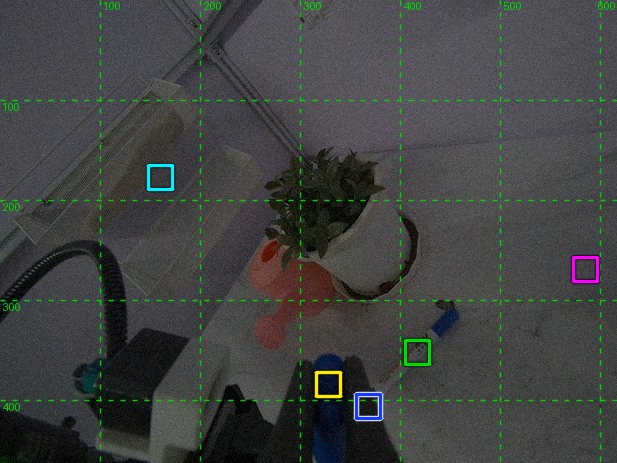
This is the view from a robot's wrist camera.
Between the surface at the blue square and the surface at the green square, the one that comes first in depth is the surface at the blue square.
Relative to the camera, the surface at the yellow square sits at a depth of 8.4 cm.
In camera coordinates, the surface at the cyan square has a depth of 61.1 cm.
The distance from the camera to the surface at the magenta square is 24.6 cm.
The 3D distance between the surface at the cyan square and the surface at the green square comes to 60.7 cm.
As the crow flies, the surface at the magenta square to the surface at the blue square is 32.0 cm.
